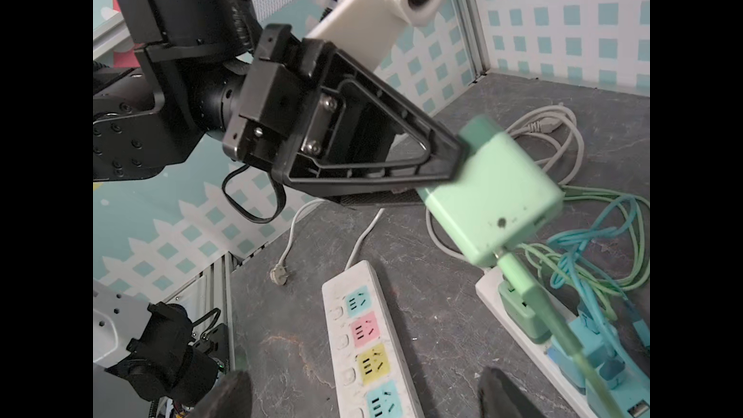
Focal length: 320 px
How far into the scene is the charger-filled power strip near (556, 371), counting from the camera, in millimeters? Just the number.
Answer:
269
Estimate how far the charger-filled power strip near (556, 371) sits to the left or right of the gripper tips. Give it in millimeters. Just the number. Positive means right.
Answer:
+162
